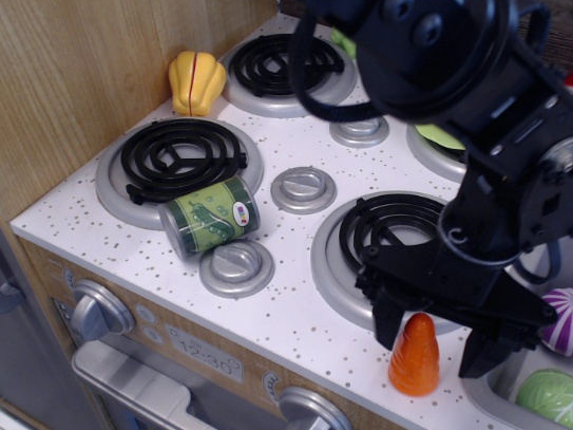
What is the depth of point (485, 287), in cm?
30.0
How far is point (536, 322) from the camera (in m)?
0.314
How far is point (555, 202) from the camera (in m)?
0.249
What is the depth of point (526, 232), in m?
0.257
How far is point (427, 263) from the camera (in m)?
0.328
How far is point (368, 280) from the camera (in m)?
0.340
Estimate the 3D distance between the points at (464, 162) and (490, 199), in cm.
2.8
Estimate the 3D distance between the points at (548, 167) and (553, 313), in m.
0.119
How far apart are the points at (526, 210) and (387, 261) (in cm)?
9.9
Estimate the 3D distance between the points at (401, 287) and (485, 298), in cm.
4.8
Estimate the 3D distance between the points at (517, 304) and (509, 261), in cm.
5.0
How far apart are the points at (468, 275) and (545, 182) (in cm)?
7.9
